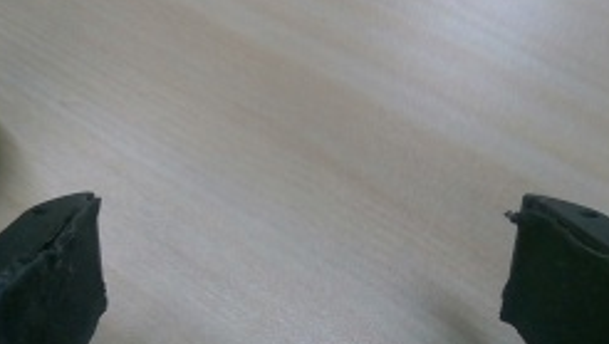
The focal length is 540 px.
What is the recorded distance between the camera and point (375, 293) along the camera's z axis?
11.8 centimetres

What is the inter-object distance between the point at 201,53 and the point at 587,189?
0.11 metres

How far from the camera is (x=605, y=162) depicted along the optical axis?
0.469 feet

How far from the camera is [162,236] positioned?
12.0 cm

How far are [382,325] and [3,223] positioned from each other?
0.288ft

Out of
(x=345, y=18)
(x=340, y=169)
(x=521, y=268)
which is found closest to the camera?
(x=521, y=268)

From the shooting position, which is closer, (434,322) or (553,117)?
(434,322)

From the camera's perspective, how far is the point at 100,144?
0.432 ft

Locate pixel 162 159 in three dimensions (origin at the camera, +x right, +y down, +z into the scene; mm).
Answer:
(-35, -3, 131)

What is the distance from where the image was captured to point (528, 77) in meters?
0.16

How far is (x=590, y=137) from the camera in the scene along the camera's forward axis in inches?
5.78

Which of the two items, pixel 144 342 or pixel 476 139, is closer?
pixel 144 342

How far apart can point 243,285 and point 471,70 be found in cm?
9.0

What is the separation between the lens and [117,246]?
0.12 meters

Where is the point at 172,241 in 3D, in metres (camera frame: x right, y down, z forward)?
(-0.030, 0.016, 0.119)

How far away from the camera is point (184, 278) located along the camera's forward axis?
4.53 inches

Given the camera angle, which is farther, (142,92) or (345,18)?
(345,18)

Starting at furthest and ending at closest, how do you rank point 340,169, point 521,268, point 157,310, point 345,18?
1. point 345,18
2. point 340,169
3. point 157,310
4. point 521,268

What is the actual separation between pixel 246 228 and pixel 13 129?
0.217 ft

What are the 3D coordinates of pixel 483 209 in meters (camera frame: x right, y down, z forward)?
(0.042, 0.009, 0.132)

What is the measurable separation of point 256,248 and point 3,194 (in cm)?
6.2

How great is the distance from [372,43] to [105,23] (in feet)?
0.26

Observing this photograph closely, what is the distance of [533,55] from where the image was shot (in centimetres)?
16.2
